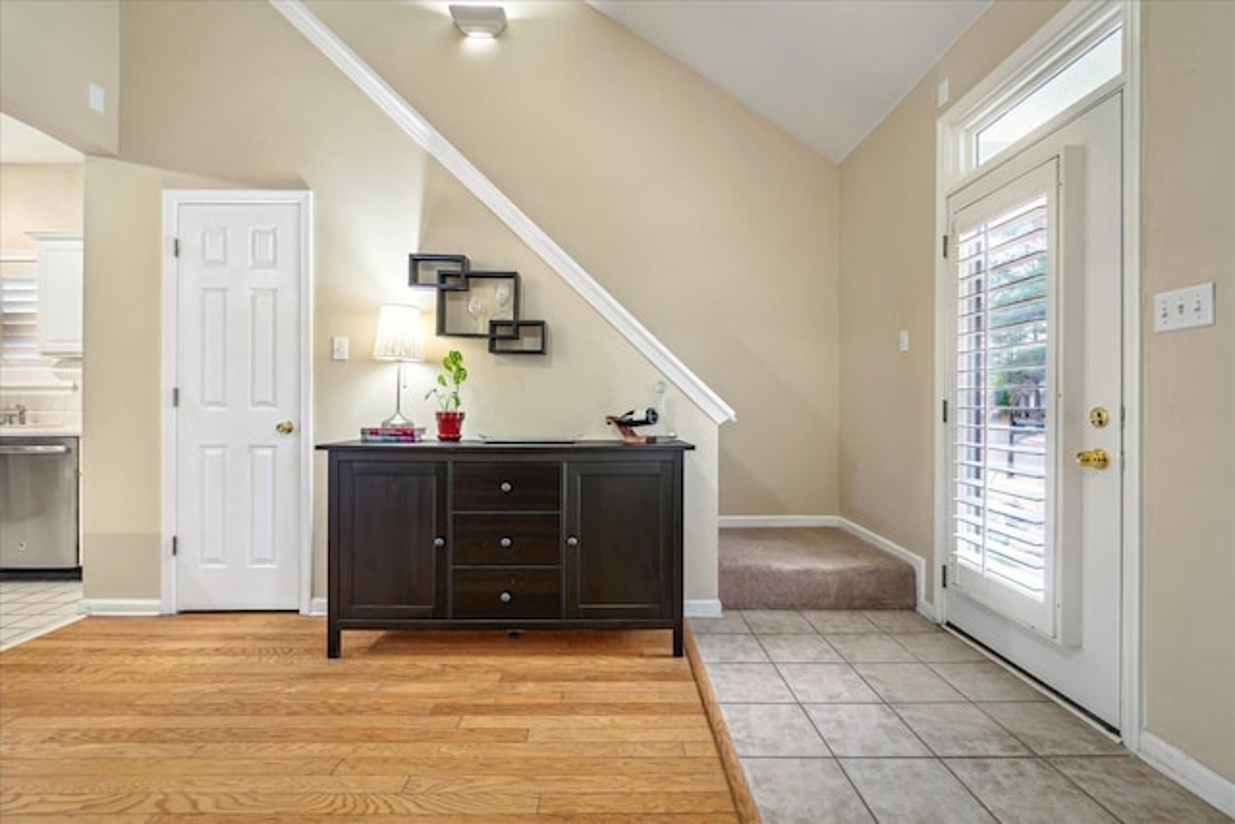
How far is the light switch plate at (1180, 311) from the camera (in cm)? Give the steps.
Edges: (1153, 313), (1215, 303)
Physical span ≈ 17.3 cm
Span in the image = √((1215 − 1153)² + (313 − 303)²) = 63 px
Focal length ≈ 600 px
Distance = focal length × physical span ÷ span in the image = 600 × 17.3 ÷ 63 = 164.8 cm
